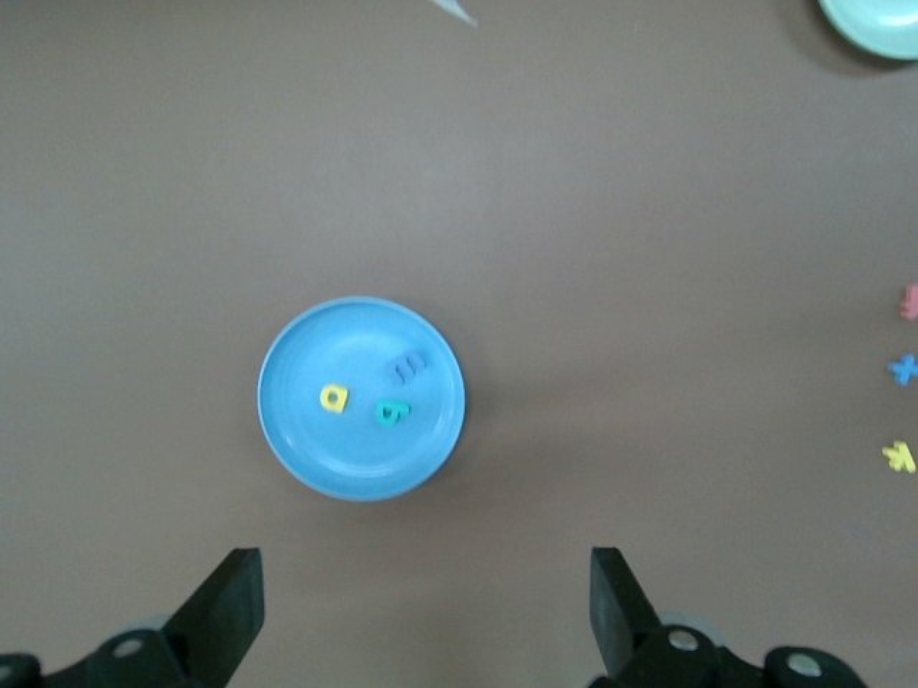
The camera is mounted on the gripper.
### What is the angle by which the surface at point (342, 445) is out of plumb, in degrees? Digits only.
87

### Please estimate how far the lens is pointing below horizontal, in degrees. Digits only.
82

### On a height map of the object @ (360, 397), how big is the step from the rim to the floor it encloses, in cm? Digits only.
2.2

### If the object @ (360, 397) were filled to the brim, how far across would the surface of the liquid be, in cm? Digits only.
18.8

